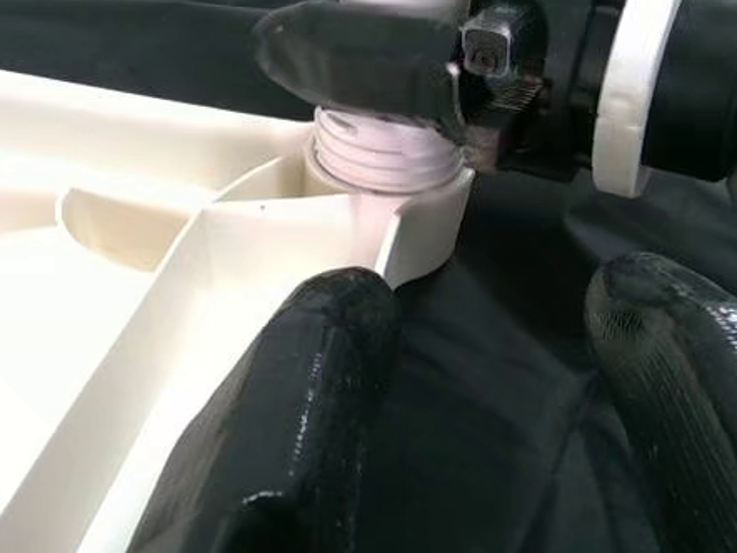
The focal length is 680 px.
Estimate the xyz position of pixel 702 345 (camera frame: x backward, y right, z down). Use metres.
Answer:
(-0.066, 0.034, 0.007)

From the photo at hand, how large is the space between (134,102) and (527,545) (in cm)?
16.2

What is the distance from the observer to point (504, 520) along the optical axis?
0.506 feet

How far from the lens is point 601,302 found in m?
0.090

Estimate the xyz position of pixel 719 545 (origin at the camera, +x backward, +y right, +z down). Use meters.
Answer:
(-0.059, 0.032, 0.025)

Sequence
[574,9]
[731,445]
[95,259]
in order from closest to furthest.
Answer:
[731,445] < [574,9] < [95,259]

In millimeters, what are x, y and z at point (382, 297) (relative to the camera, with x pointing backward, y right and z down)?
(-89, 2, 3)

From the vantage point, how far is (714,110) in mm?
134

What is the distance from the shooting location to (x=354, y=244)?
0.181 meters

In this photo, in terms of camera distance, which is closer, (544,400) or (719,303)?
(719,303)

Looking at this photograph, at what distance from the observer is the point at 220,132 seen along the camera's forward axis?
200 millimetres

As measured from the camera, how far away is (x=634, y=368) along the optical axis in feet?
0.258

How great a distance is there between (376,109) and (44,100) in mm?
108

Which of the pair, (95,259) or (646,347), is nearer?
(646,347)

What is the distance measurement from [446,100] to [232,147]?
0.260 feet

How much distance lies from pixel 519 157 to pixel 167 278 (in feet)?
0.294

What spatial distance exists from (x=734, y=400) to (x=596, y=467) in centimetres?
11.4

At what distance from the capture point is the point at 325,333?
0.238 ft

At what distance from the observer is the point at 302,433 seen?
6.3cm

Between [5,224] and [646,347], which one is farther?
[5,224]

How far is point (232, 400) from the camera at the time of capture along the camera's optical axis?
0.066m

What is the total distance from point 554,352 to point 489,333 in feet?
0.064

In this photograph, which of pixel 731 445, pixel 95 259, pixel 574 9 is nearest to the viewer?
pixel 731 445
